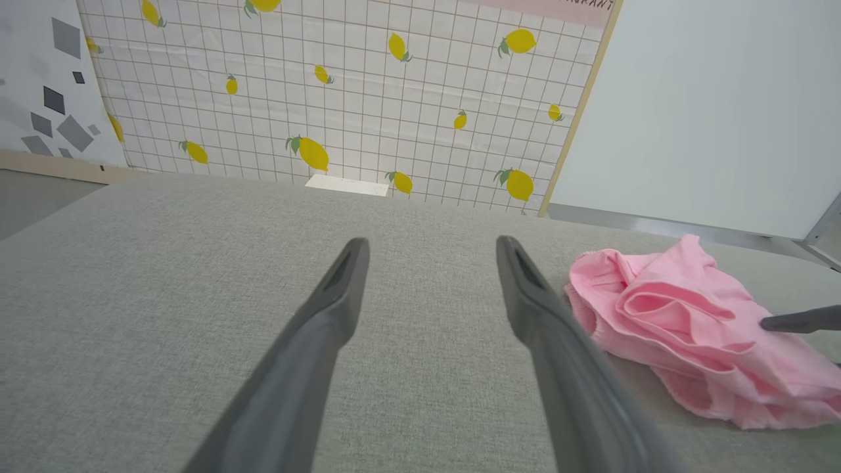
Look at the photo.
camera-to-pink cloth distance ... 20 centimetres
